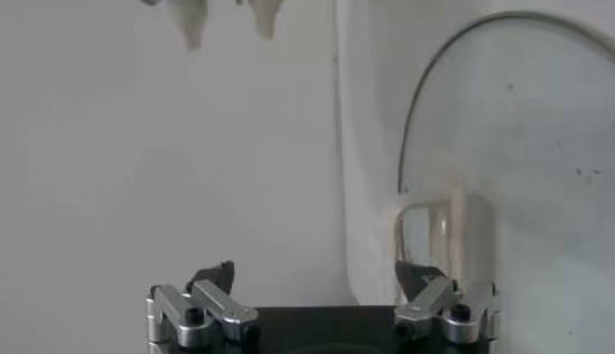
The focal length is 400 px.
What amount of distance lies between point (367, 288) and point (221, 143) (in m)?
0.32

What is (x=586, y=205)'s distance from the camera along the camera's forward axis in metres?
0.19

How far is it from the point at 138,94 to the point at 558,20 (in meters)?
0.55

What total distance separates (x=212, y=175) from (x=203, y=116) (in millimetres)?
95

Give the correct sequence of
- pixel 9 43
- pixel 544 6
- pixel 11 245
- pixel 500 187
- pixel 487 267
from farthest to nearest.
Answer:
pixel 11 245, pixel 9 43, pixel 487 267, pixel 500 187, pixel 544 6

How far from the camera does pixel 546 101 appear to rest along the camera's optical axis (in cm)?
20.6

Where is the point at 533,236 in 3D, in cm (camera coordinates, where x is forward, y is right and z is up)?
(22.5, 12.4, -3.3)

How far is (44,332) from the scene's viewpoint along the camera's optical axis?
2.133 feet

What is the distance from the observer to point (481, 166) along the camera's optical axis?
0.27 meters

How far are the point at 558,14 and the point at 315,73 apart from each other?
468 mm

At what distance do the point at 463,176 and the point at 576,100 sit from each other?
4.30 inches

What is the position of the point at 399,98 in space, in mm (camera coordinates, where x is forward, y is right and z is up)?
(401, 90, 77)

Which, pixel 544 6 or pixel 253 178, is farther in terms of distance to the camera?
pixel 253 178

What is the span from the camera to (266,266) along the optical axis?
2.287ft

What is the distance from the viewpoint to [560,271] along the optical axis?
0.686ft

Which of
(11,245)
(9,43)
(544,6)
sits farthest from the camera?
(11,245)

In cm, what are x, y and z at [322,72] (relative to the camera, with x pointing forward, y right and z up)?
(64.3, 2.3, 16.6)

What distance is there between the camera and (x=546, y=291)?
220 millimetres

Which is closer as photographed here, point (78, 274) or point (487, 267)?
point (487, 267)

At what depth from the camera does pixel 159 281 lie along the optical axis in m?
0.67

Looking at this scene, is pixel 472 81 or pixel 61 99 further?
pixel 61 99

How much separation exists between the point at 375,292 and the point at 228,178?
0.29 metres

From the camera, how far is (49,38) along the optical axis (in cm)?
55.7
